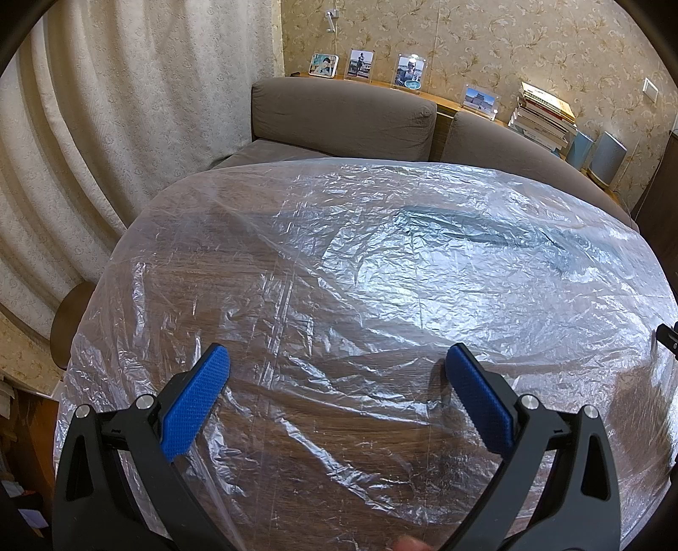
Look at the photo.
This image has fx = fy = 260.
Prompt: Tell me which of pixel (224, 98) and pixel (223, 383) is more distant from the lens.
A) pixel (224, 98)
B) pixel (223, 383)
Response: A

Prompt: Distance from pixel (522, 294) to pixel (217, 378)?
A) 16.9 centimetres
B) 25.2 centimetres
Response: A

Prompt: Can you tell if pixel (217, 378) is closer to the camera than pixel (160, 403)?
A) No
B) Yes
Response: A

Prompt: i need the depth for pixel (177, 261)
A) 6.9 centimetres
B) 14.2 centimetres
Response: B

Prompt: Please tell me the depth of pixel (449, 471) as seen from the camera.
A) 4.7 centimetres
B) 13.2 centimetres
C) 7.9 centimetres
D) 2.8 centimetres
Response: C

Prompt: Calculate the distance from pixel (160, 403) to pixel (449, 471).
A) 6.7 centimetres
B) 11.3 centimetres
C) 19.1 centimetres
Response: B

